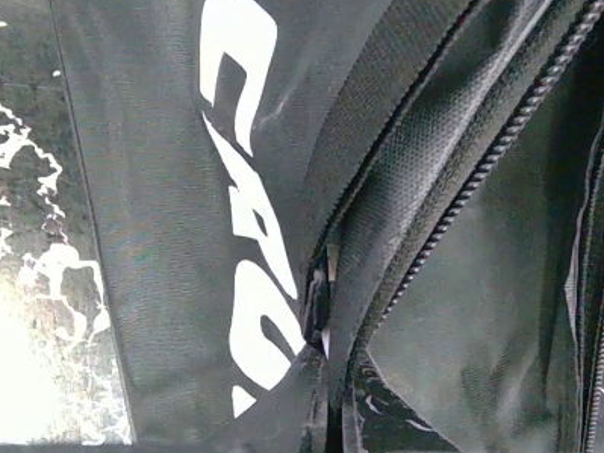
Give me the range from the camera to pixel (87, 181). It's 24.1 centimeters away.
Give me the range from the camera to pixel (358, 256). It's 11.0 centimeters away.
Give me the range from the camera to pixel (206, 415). It's 25.9 centimeters away.
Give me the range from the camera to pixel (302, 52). It's 25.5 centimeters away.
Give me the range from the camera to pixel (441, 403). It's 28.8 centimeters away.
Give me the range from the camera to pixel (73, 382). It's 24.5 centimeters away.
